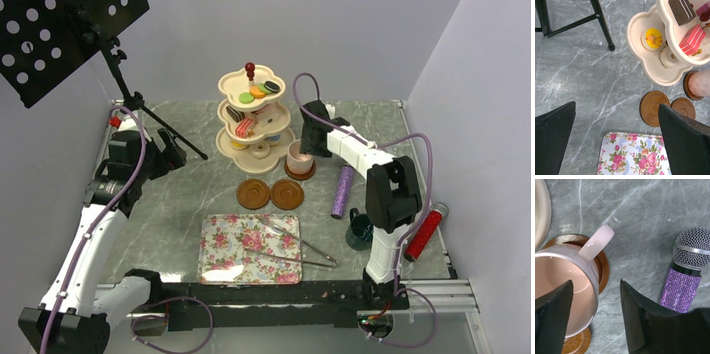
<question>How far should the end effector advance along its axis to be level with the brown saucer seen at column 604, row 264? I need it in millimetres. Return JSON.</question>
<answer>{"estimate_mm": 55}</answer>
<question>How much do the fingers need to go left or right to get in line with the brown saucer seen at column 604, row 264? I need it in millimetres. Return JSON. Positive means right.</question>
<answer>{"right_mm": 9}</answer>
